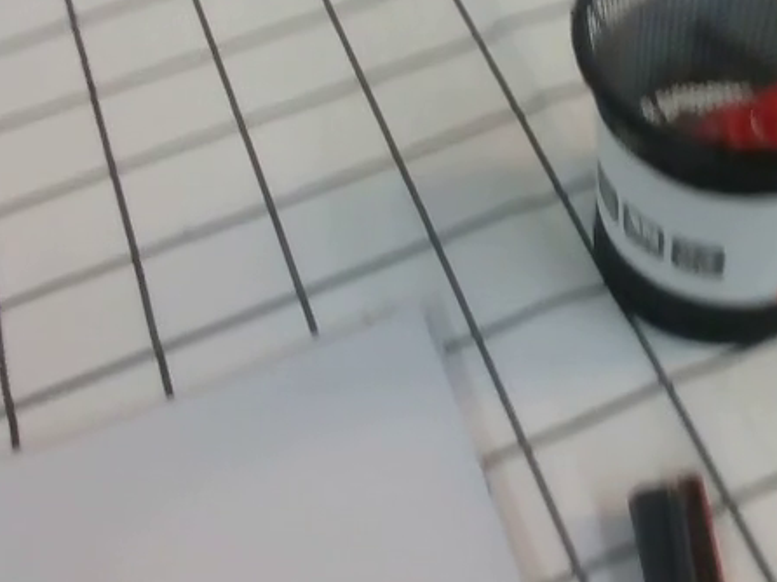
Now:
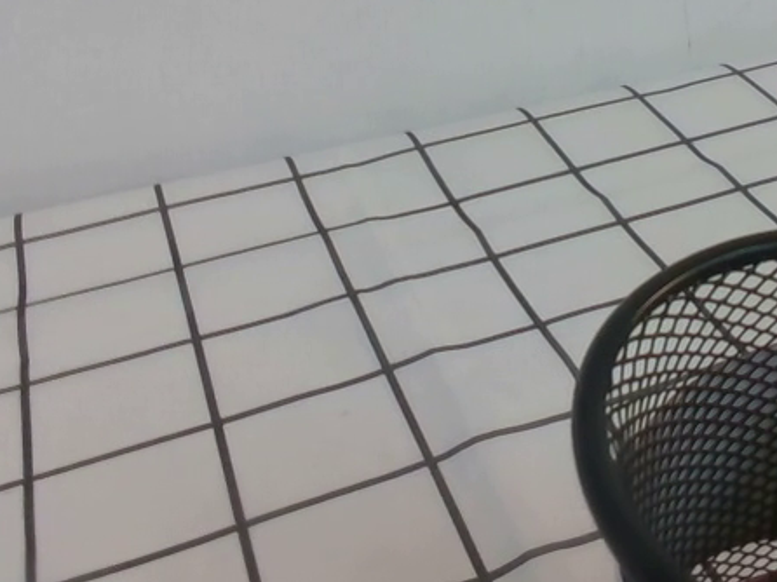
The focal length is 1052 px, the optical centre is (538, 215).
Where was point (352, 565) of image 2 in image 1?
[434, 99]
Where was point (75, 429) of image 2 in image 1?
[232, 13]
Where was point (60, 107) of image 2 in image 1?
out of view
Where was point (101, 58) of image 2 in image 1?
out of view
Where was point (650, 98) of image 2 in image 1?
out of view
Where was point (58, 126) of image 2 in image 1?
out of view
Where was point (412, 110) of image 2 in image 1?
out of view
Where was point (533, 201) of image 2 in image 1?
out of view
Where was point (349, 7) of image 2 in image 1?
out of view
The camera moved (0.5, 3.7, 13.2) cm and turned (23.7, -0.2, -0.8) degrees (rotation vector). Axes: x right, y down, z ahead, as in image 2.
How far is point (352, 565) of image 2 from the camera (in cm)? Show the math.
Match in image 1: (434, 99)
Lens distortion: small
Without the rotation = (434, 99) rotated by (-23.7, 0.2, 0.8) degrees = (432, 543)
Shift in x = 432 − 352 = 80 px
Pixels from centre = 432 − 538 = -106 px
Depth = (focal length × move right − pixels from centre × move ahead) ÷ shift = (1052 × 0.5 − (-106) × 13.2) ÷ 80 = (526 − (-1399.2)) ÷ 80 = 1925.2 ÷ 80 = 24.1 cm
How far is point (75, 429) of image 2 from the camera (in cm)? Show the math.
Match in image 1: (232, 13)
Lens distortion: small
Without the rotation = (232, 13) rotated by (-23.7, 0.2, 0.8) degrees = (234, 450)
Shift in x = 234 − 75 = 159 px
Pixels from centre = 234 − 538 = -304 px
Depth = (focal length × move right − pixels from centre × move ahead) ÷ shift = (1052 × 0.5 − (-304) × 13.2) ÷ 159 = (526 − (-4012.8)) ÷ 159 = 4538.8 ÷ 159 = 28.5 cm
